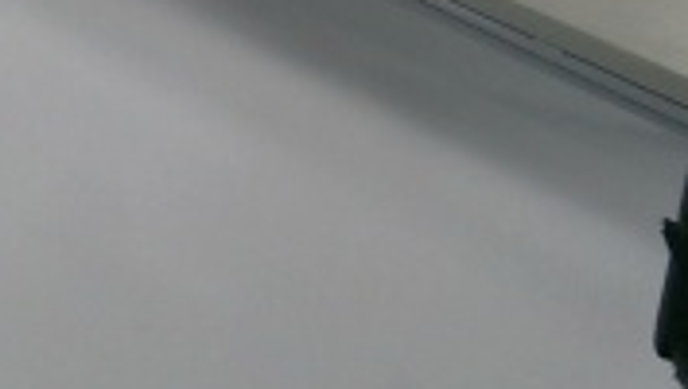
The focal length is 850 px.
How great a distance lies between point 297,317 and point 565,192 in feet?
0.262

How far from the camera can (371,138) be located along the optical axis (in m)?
0.242

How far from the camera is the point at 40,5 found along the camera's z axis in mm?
265

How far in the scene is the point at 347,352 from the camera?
0.671 ft

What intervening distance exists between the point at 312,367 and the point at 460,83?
100mm

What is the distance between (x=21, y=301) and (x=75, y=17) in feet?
0.341

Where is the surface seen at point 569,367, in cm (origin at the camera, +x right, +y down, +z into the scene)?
(4.9, 3.9, 20.8)

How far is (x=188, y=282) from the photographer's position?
0.211m

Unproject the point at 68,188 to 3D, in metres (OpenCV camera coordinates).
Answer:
(-0.076, -0.001, 0.224)

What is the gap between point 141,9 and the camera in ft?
0.874

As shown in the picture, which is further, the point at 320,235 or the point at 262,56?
the point at 262,56

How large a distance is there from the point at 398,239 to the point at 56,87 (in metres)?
0.111

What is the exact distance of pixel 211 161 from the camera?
23.3 cm

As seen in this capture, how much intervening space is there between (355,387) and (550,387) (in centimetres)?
4.3

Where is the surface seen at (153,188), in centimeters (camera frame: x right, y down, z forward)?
(-5.2, -0.1, 22.7)

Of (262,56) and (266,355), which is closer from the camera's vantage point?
(266,355)

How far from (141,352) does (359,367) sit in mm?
51

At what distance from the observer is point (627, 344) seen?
0.212 m

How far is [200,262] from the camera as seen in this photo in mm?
215

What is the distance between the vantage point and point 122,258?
0.213 metres
